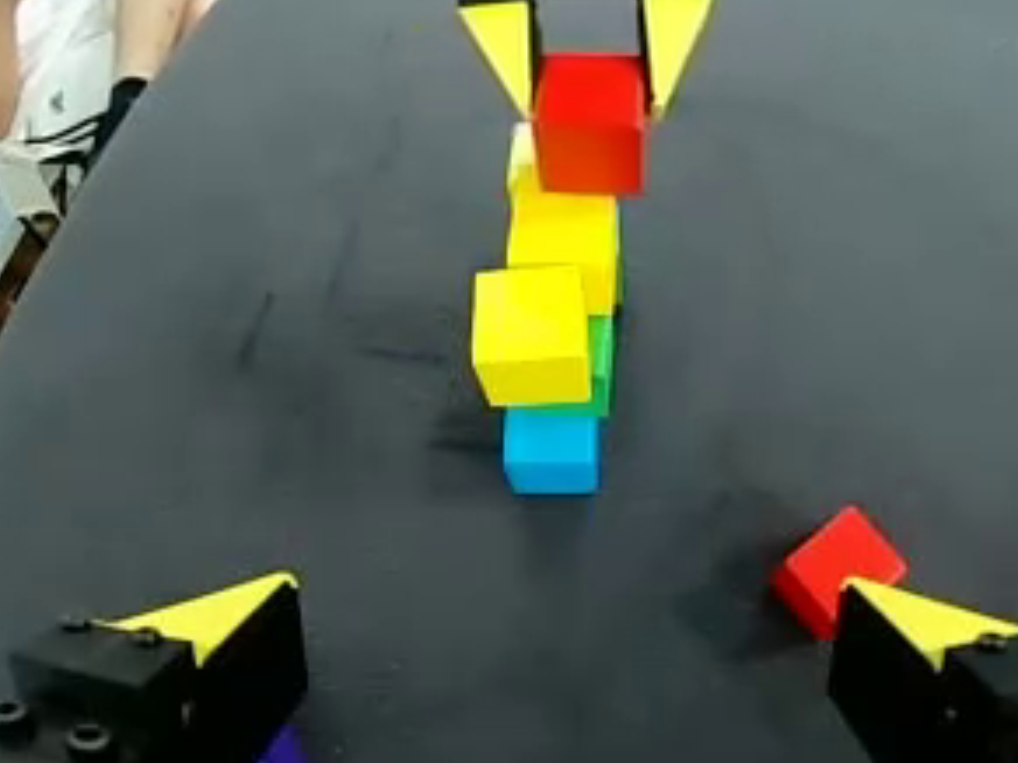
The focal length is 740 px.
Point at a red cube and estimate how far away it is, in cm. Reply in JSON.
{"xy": [589, 103], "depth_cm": 19.8}
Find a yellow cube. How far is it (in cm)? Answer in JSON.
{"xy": [526, 313], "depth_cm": 20.5}
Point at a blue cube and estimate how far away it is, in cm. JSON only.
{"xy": [550, 446], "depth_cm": 24.4}
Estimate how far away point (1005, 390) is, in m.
0.269
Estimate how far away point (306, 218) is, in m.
0.357
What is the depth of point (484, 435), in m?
0.284
